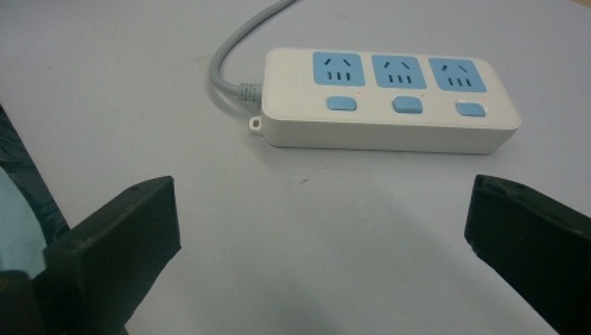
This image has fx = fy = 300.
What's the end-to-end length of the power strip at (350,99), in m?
Approximately 0.164 m.
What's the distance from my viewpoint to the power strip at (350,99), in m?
Approximately 0.193 m.
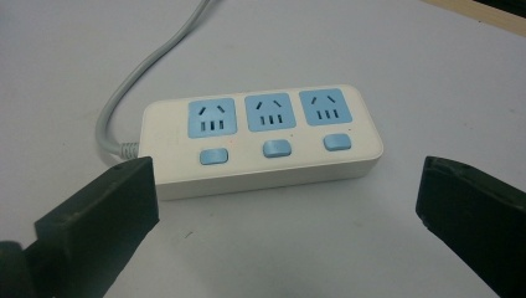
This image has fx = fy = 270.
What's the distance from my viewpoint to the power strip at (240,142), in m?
Approximately 0.184 m.
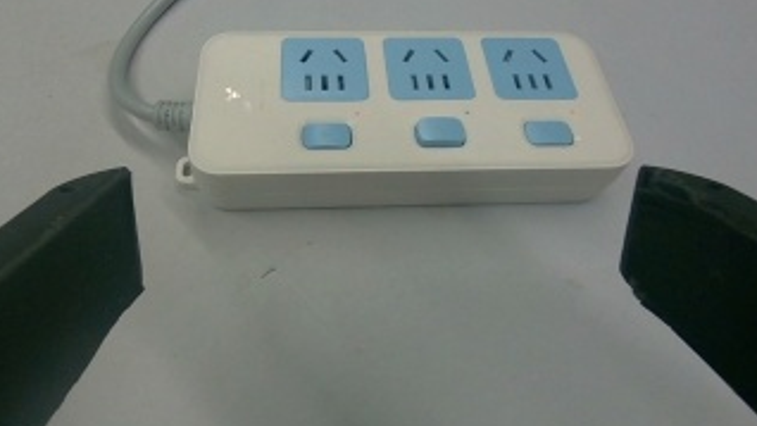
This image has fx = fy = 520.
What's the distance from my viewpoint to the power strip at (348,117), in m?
Approximately 0.195 m.
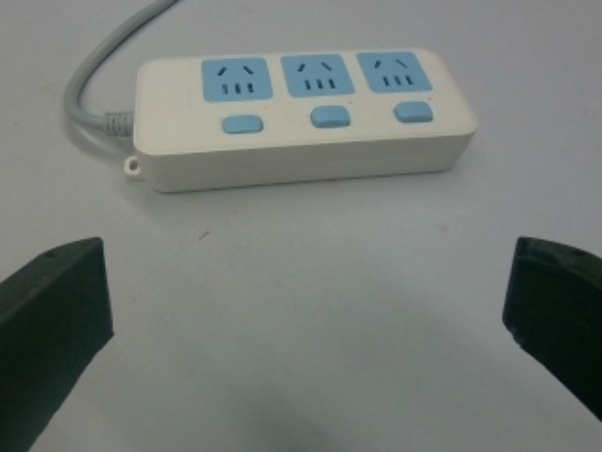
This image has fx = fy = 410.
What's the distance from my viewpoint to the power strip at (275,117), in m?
Approximately 0.195 m.
